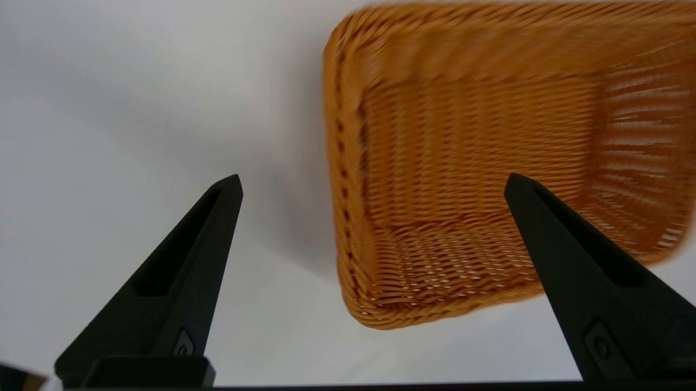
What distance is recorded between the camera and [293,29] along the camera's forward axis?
0.868ft

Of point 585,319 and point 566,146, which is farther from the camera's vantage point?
point 566,146

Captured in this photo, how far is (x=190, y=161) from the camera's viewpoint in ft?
0.876

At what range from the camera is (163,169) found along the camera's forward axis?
26.3 centimetres

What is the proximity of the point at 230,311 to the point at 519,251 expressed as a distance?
0.252 metres

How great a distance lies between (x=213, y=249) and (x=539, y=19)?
230mm

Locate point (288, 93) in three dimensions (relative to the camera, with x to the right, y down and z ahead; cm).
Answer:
(-5.1, -8.4, 27.4)

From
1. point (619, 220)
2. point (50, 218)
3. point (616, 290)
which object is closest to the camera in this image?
point (616, 290)

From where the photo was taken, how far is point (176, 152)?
0.263 m

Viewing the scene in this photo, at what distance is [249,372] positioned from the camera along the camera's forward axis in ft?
1.054

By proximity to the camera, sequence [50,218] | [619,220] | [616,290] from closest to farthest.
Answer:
1. [616,290]
2. [50,218]
3. [619,220]

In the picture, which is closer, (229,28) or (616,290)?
(616,290)

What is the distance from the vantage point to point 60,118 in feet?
0.783

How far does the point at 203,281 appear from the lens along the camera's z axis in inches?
3.43

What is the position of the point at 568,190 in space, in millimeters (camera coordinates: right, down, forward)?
(203, -9, 329)

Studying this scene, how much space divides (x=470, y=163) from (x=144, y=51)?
26.3 centimetres

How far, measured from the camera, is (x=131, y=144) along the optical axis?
0.832 ft

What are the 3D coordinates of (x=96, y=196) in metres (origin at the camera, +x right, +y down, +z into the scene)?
(-0.189, -0.003, 0.255)

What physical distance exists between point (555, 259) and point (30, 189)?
0.319 m

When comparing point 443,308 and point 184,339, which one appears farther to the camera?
point 443,308

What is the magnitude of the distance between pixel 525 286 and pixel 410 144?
0.144 m

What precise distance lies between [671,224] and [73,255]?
47.9 centimetres

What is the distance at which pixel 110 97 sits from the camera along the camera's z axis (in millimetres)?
244
